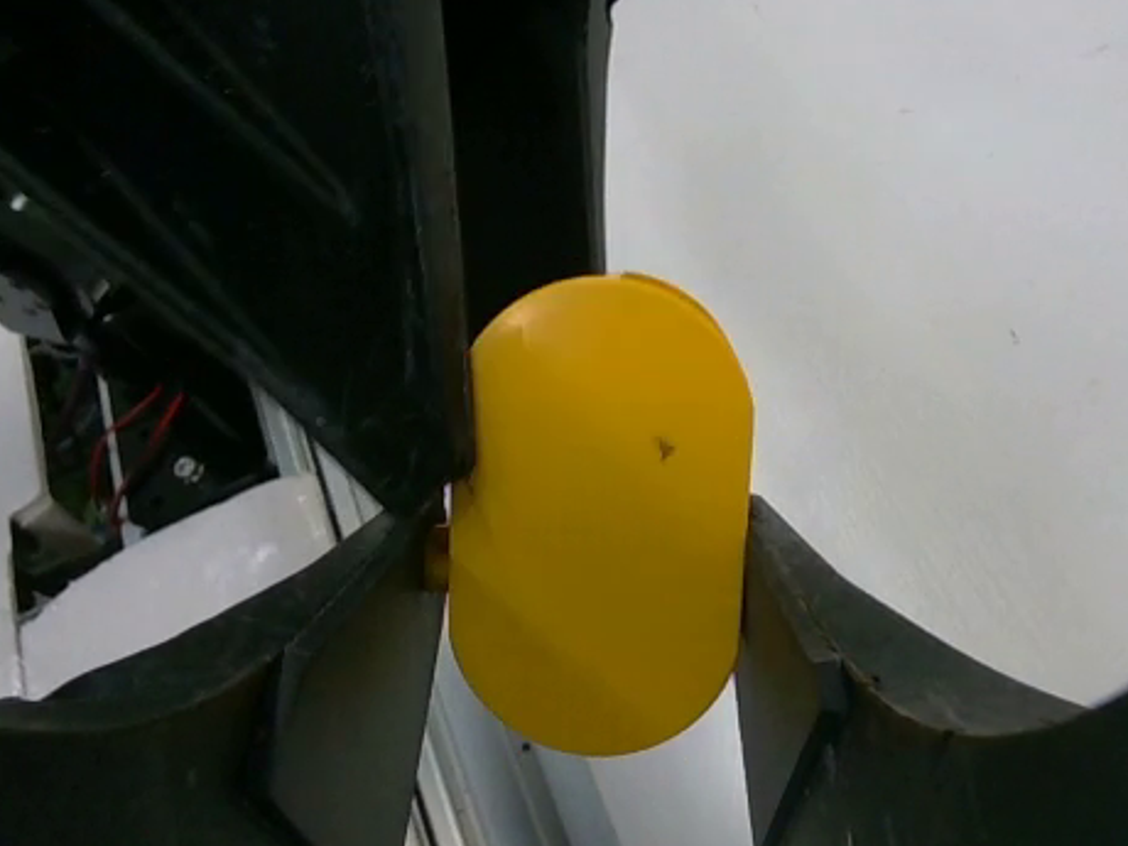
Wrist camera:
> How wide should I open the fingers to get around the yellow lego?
38 mm
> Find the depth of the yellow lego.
122 mm
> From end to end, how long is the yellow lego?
65 mm
